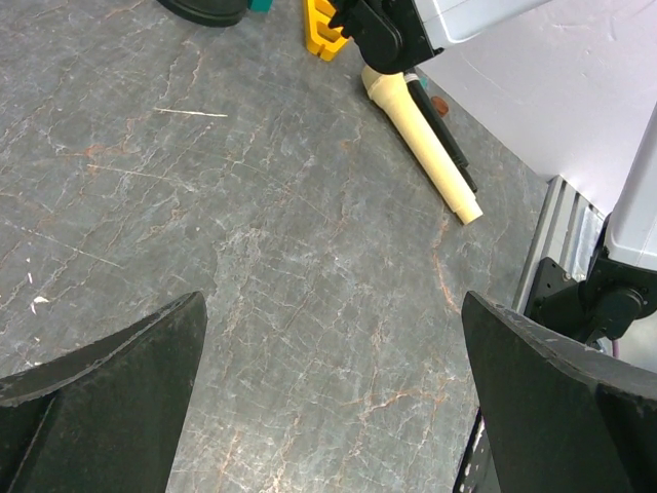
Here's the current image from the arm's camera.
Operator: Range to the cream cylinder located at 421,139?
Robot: approximately 53.2 cm
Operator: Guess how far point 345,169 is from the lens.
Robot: approximately 48.5 cm
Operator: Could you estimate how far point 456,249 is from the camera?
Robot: approximately 50.7 cm
